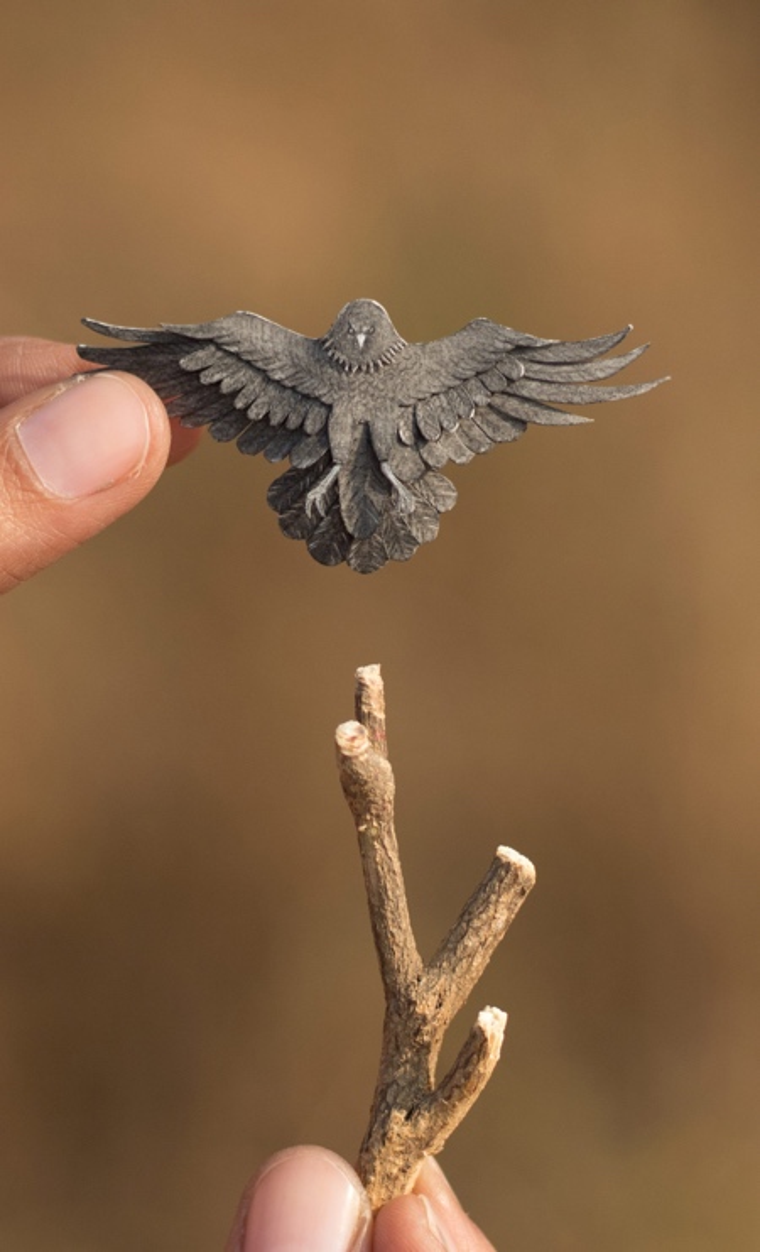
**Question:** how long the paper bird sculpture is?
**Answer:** It comes to about 5.7 centimeters.

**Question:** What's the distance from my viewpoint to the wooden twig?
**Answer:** 16.4 centimeters.

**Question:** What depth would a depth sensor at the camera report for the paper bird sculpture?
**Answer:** I'd say 16.4 centimeters.

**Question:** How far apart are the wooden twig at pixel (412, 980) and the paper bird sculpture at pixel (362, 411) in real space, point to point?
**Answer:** roughly 5.6 centimeters

